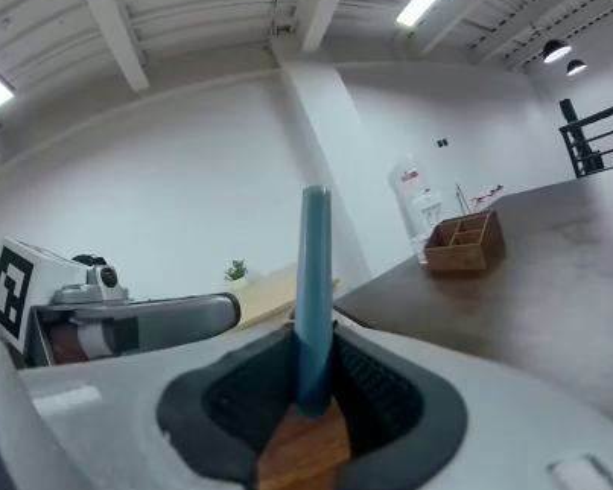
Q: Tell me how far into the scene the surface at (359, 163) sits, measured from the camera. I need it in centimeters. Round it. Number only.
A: 180
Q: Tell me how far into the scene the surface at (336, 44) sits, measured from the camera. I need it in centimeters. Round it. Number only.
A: 191
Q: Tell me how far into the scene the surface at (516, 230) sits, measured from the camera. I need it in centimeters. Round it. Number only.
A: 56
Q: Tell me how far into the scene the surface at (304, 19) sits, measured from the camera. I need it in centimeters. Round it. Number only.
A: 137
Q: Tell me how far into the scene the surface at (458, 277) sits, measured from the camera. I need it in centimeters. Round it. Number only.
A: 51
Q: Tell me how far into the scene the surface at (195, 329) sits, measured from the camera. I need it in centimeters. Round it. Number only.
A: 13
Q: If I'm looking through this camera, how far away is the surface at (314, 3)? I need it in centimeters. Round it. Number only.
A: 117
